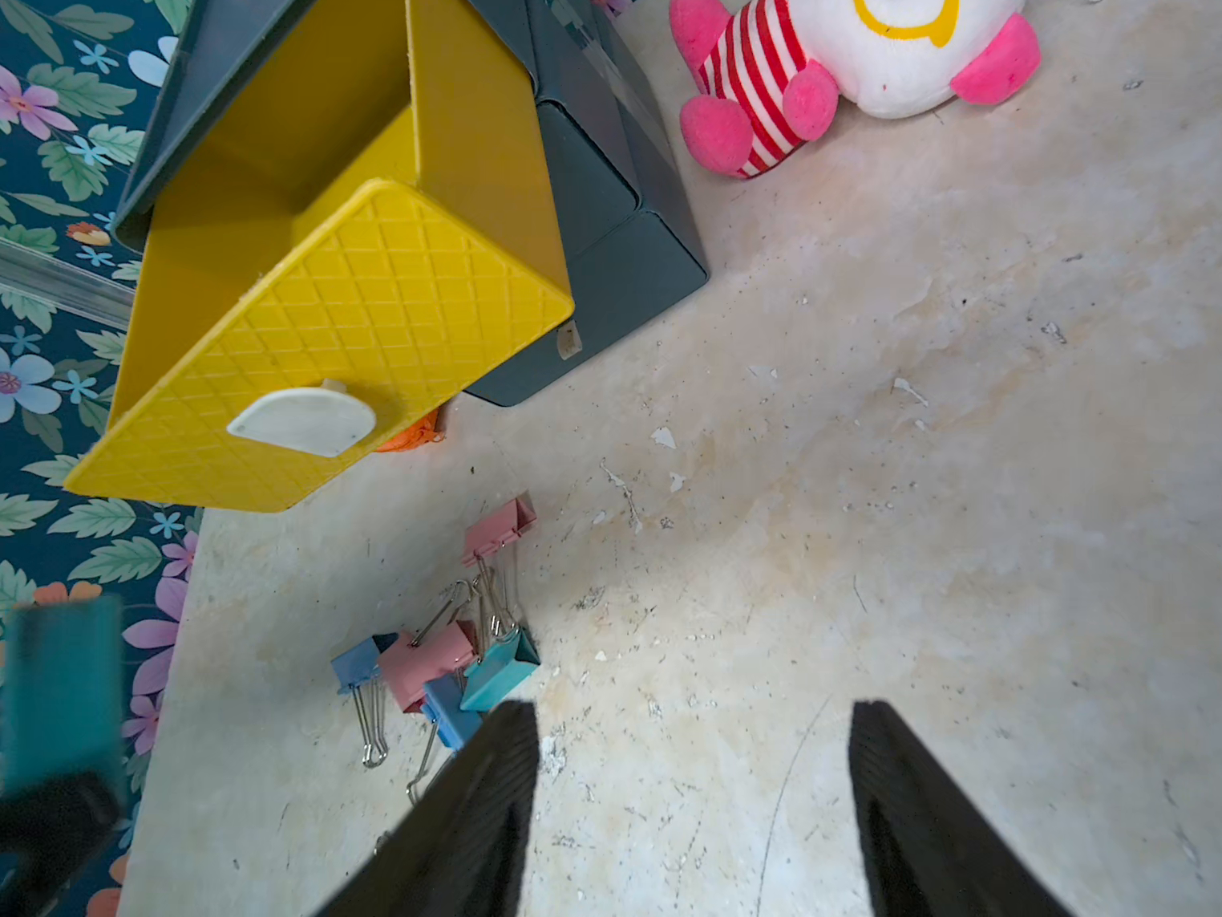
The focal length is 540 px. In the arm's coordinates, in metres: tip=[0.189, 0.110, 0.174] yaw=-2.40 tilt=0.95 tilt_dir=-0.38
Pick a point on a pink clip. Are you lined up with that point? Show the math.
Pink clip: at (501, 527)
Where the gripper would land, going straight down: (892, 680)
Error right in the image ≈ -0.233 m
Error up in the image ≈ 0.078 m
Image right, in the arm's axes = (cos(yaw), sin(yaw)) = (cos(-2.40), sin(-2.40)) = (-0.737, -0.675)
Image up, in the arm's axes = (-sin(yaw), cos(yaw)) = (0.675, -0.737)
Move = error right * image right + error up * image up = -0.233 * (-0.737, -0.675) + 0.078 * (0.675, -0.737) = (0.224, 0.100) m
New position = tip + move = (0.189, 0.110) + (0.224, 0.100) = (0.413, 0.210) m
Length of the move = sqrt(0.224^2 + 0.100^2) = 0.245 m
Lined up (within 0.02 m)? 0.245 >= 0.02, so no
